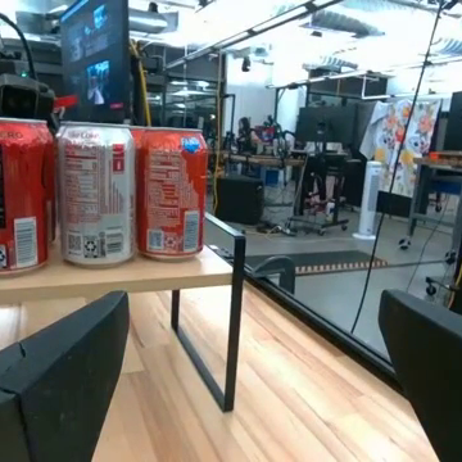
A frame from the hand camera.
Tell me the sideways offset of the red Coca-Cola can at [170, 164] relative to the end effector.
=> left: 54 millimeters
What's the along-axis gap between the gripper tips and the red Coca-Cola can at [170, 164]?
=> roughly 269 millimeters
